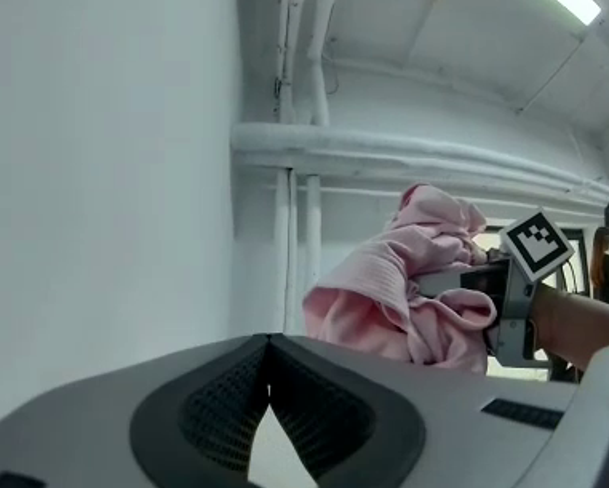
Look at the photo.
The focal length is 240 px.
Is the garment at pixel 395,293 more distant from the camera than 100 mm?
yes
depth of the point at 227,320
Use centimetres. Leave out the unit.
135.6
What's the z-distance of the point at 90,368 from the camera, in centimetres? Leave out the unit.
24.5
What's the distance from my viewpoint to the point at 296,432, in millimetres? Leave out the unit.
90
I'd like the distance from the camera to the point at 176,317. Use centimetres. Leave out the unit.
58.4
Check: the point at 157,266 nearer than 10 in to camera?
no
